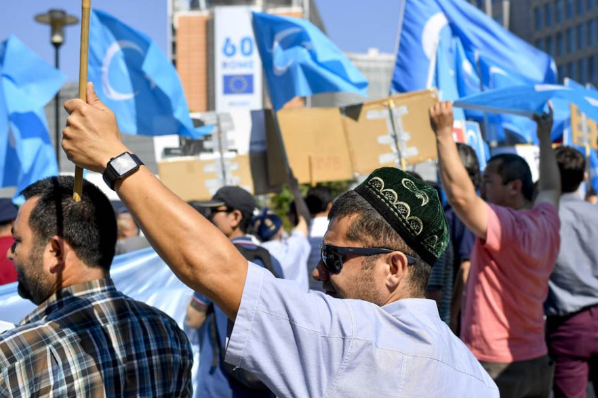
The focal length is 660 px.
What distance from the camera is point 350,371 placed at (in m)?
1.37

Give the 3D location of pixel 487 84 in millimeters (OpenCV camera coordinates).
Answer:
(1740, -1063, 6063)

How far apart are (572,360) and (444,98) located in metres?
2.69

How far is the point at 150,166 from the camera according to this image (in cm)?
640

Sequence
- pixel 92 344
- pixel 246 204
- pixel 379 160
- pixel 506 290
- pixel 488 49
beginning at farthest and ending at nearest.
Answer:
pixel 488 49 > pixel 379 160 > pixel 246 204 > pixel 506 290 > pixel 92 344

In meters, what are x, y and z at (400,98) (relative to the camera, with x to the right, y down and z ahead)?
(0.76, -0.75, 4.91)

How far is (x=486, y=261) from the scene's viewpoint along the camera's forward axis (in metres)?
3.15

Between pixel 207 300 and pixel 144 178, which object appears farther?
pixel 207 300

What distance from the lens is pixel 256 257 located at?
334 centimetres

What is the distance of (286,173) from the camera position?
16.6ft

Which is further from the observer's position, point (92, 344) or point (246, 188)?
point (246, 188)

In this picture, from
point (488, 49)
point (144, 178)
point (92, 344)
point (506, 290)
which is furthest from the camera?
point (488, 49)

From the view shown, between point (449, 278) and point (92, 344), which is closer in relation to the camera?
point (92, 344)

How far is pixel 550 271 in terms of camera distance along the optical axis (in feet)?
10.5

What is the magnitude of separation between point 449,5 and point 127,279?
3.93 metres

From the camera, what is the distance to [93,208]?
6.30ft

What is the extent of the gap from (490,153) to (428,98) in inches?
76.1

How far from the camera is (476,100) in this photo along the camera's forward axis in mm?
4199

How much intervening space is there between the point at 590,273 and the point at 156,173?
3.68 meters

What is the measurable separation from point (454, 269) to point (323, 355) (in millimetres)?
3126

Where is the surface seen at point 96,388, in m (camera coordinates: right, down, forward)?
(-0.54, 0.50, 1.74)

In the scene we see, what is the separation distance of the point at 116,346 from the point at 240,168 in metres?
3.24

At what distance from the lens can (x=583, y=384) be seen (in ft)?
12.0
